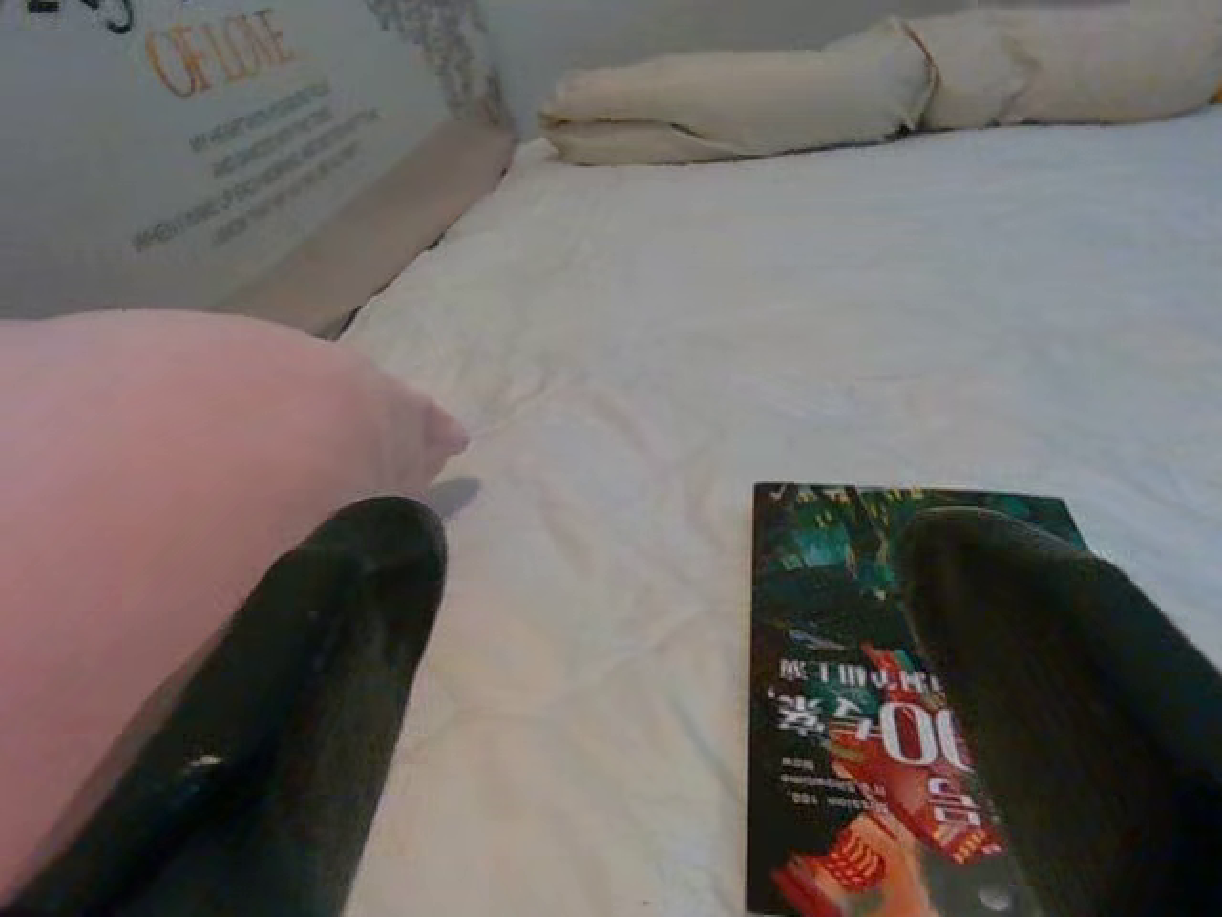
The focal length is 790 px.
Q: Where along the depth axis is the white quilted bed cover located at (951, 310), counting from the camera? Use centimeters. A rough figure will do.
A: 59 centimeters
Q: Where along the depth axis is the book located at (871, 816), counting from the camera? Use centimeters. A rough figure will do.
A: 26 centimeters
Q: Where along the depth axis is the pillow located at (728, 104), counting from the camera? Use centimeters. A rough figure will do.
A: 100 centimeters
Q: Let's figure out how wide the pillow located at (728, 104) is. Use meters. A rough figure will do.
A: 0.14 meters
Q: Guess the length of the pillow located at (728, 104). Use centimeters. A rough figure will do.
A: 52 centimeters
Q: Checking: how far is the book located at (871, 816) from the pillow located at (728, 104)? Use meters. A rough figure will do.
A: 0.93 meters
